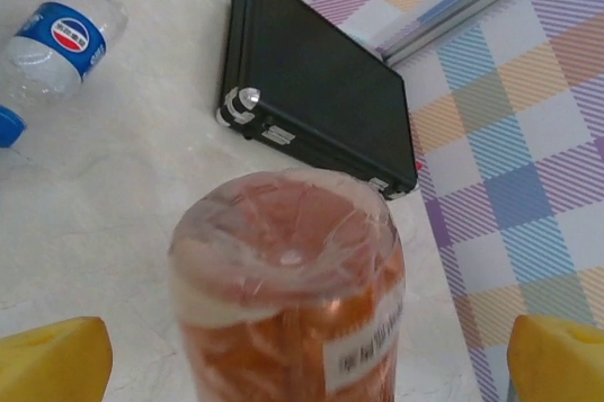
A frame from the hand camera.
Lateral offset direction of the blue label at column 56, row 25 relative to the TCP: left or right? left
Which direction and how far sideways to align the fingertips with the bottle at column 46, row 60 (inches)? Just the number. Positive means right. -7.4
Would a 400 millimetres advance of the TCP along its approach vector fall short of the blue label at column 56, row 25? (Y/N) N
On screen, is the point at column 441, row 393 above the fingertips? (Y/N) N
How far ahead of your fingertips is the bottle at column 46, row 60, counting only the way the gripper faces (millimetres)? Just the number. 255
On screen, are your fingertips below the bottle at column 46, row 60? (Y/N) Y
